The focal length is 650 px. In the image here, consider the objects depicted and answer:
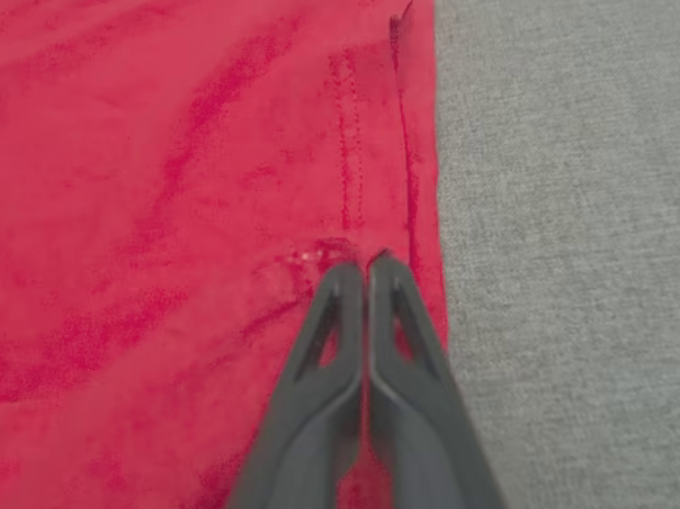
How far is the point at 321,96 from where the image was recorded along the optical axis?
0.18 meters

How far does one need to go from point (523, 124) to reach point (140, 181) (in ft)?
0.34

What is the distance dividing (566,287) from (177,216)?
96 millimetres

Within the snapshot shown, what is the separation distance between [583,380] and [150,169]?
11.8 cm

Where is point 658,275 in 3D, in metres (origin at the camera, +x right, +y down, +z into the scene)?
(0.072, 0.005, 0.147)

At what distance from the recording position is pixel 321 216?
0.16 meters

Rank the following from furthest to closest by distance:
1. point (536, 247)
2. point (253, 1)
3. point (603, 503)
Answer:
1. point (253, 1)
2. point (536, 247)
3. point (603, 503)

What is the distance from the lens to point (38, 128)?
0.19 metres

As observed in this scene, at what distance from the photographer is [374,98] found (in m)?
0.17

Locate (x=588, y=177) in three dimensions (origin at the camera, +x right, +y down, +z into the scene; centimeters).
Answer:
(6.3, -1.9, 16.2)

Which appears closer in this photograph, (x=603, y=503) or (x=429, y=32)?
(x=603, y=503)

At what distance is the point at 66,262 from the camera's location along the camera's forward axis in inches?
6.44

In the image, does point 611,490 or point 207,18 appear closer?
point 611,490

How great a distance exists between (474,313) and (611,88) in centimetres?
7.9

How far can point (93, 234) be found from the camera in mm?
167

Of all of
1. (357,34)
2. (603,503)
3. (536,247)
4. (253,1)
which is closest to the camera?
(603,503)

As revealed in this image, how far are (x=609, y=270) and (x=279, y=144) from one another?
88 millimetres

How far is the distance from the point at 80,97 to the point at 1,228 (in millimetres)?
48

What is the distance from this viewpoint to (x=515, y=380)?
14.1 centimetres

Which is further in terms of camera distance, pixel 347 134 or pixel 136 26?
pixel 136 26

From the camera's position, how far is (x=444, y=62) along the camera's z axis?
0.621ft

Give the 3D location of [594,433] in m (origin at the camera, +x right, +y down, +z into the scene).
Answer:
(0.051, 0.036, 0.134)

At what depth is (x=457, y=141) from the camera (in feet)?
0.57
